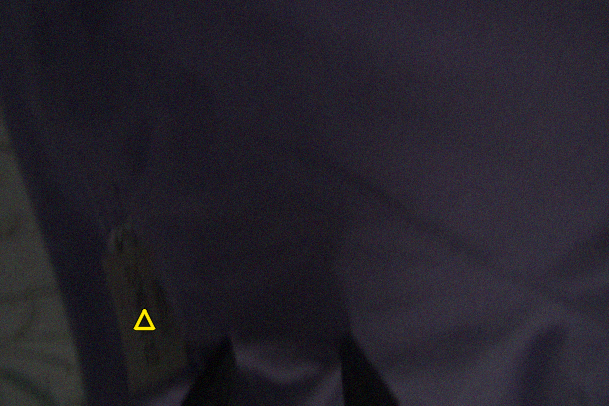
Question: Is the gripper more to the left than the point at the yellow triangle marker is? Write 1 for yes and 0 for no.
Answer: 0

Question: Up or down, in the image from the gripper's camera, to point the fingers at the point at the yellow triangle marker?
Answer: up

